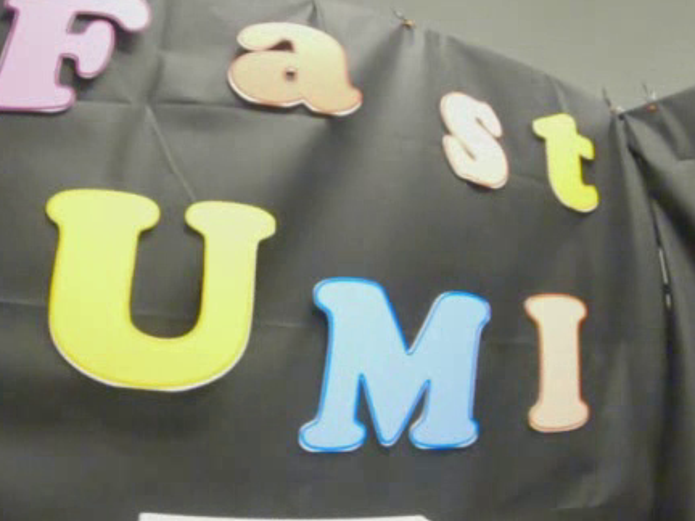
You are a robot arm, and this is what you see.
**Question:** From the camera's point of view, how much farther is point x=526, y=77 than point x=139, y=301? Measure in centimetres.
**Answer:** 56.9 cm

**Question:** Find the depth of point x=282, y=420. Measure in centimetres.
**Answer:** 74.9 cm

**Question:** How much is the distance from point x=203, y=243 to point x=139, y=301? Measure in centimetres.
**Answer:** 14.6 cm

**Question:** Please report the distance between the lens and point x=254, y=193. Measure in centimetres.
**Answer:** 84.4 cm

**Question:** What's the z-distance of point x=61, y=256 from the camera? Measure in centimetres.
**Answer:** 65.8 cm

